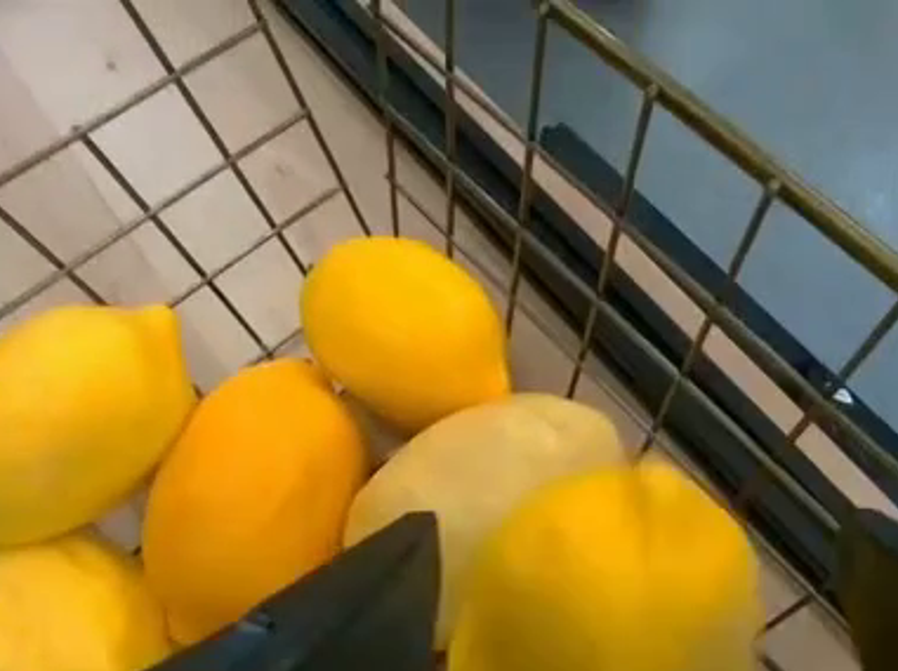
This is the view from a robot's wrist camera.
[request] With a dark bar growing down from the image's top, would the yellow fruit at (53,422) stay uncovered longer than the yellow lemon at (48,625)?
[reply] no
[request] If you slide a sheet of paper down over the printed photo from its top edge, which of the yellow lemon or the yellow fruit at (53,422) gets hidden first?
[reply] the yellow fruit
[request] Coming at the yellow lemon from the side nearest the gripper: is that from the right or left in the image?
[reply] right
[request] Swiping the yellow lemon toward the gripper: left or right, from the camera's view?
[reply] right
